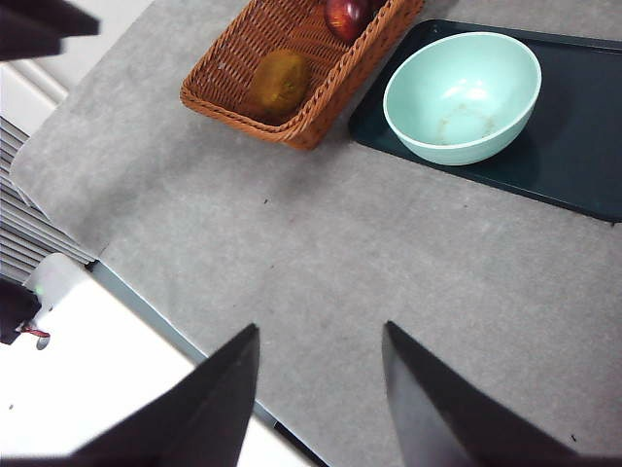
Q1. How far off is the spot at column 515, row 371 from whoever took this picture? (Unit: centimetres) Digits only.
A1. 29.6

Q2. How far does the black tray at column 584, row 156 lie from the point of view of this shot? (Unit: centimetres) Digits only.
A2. 34.0

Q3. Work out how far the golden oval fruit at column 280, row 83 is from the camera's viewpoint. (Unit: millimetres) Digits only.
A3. 448

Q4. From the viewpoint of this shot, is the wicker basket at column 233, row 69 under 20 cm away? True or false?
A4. False.

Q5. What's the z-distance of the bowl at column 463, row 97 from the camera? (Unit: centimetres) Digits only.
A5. 40.2

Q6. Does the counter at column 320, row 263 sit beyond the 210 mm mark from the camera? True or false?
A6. True.

